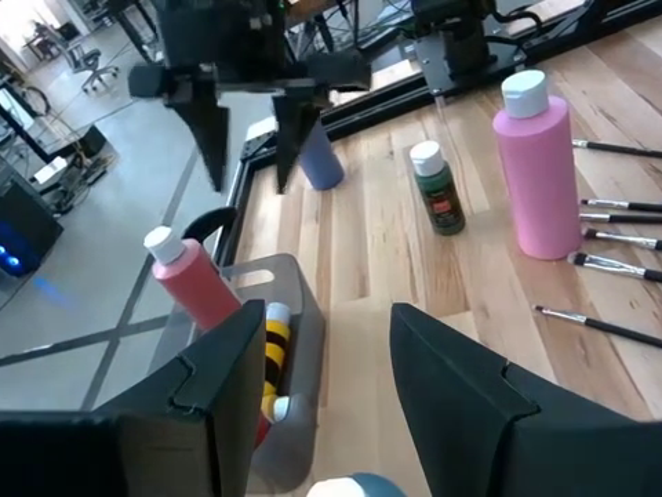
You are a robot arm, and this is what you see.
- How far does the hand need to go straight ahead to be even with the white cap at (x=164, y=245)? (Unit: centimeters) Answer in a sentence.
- The approach-axis offset between the TCP and the white cap at (x=164, y=245) is 20.3 cm.
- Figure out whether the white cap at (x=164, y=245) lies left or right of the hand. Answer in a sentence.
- Relative to the gripper, the white cap at (x=164, y=245) is on the left.
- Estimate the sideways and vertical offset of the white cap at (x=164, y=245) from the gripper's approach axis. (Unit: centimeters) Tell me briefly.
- Move 10.0 cm to the left and 4.8 cm down.
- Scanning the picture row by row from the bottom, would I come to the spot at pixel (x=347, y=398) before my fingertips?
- Yes.
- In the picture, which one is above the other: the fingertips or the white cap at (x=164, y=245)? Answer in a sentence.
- The white cap at (x=164, y=245) appears above the fingertips in the picture.
